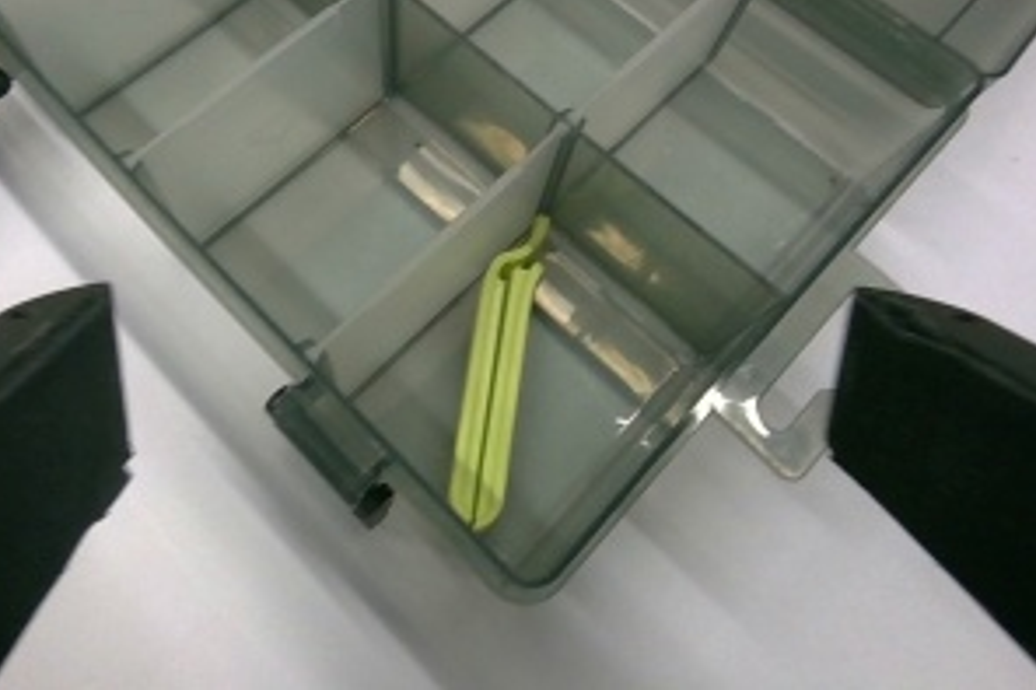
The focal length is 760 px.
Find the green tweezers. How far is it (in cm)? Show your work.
Position in the image: (495, 376)
Opposite edges: (465, 365), (524, 375)
Size in the image = √((524 − 465)² + (375 − 365)²) = 60 px
Physical size ≈ 1.2 cm
Depth = focal length × physical size ÷ size in the image = 760 × 1.2 ÷ 60 = 15.2 cm
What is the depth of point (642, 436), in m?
0.15
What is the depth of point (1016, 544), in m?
0.07
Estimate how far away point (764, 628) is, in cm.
14.3
